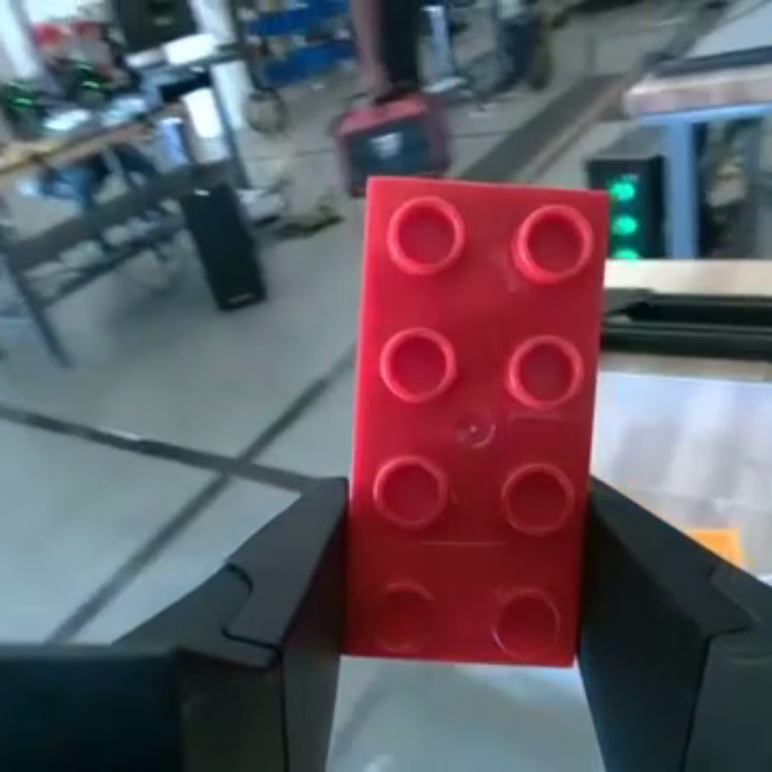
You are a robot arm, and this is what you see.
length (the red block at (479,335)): 62 millimetres
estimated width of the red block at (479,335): 30 millimetres
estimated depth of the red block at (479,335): 90 millimetres
